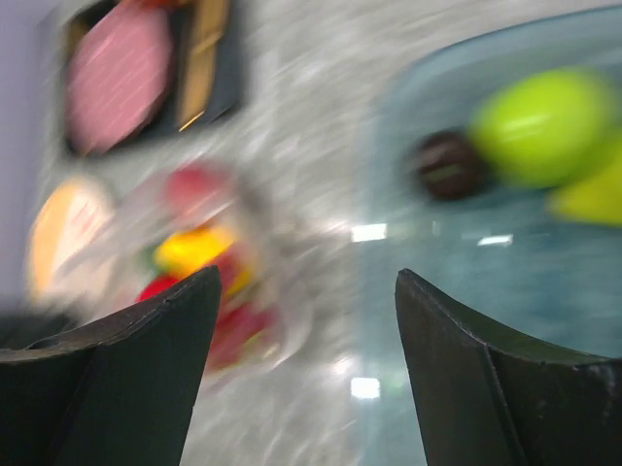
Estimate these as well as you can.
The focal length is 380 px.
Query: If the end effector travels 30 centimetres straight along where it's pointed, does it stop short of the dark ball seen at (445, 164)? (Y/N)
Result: N
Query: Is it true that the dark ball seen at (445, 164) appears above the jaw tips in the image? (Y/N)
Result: Y
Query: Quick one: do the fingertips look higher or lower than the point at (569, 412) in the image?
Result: higher
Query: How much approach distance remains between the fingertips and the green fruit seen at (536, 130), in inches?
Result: 4.9 inches
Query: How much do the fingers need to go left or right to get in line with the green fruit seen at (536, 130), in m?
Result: 0.145 metres right
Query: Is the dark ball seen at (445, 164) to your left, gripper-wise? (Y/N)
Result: N
